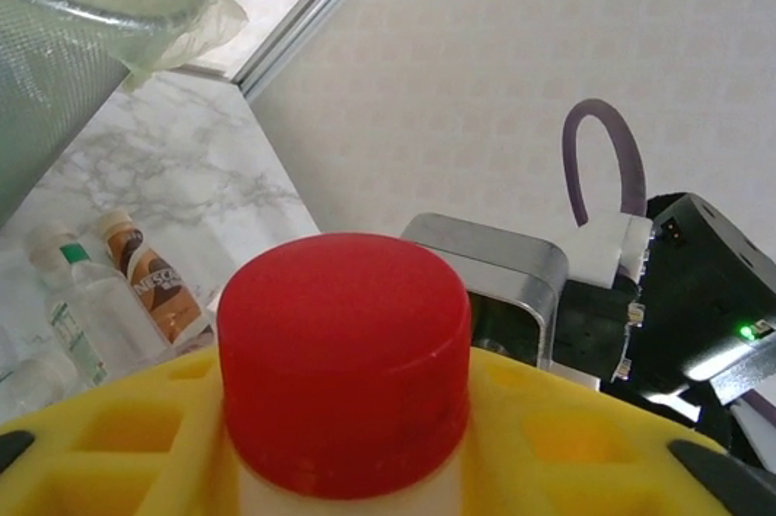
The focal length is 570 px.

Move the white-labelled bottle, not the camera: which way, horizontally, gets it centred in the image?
Right

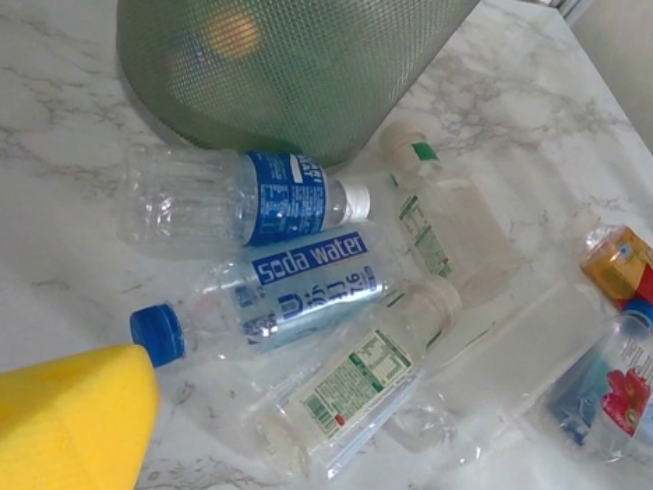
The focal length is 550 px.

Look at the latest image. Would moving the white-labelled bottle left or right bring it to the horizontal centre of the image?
Left

